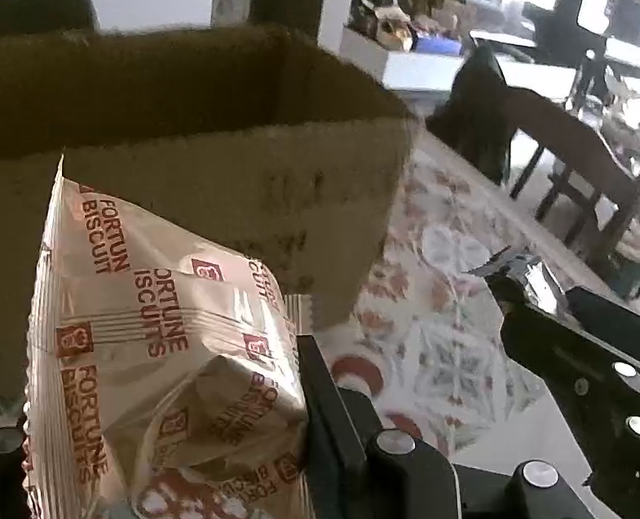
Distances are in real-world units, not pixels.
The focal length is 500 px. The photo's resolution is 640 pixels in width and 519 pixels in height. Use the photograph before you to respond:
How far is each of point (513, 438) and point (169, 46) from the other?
0.332m

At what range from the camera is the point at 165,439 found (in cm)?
8.1

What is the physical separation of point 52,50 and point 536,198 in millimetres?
667

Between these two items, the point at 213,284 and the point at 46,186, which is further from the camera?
the point at 46,186

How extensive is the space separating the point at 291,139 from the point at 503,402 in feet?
0.750

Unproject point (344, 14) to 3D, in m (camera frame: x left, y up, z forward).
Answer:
(-0.186, 1.312, 2.499)

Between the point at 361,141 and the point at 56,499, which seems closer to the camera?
the point at 56,499

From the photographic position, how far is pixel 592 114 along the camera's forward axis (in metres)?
3.646

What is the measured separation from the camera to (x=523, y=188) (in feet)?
2.332

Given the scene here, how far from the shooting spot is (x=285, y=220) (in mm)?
234

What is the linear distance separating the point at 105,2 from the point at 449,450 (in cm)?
135.1

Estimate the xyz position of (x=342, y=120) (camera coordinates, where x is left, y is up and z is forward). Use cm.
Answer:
(-1.6, 8.4, 30.2)

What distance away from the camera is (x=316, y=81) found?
0.314 m

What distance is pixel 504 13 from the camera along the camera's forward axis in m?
2.945

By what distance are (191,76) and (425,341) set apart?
23.9 cm

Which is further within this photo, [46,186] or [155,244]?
[46,186]

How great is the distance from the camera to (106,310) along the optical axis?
0.267 ft

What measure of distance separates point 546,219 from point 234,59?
0.537 m

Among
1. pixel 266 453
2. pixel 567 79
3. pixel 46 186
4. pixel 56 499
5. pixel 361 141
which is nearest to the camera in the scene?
pixel 56 499

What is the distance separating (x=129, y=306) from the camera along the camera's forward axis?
0.083 metres

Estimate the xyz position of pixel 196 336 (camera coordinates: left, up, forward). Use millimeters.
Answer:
(21, -13, 83)

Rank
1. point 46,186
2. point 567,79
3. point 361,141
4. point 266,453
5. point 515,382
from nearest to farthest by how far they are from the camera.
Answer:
1. point 266,453
2. point 46,186
3. point 361,141
4. point 515,382
5. point 567,79

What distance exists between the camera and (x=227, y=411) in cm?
8.5
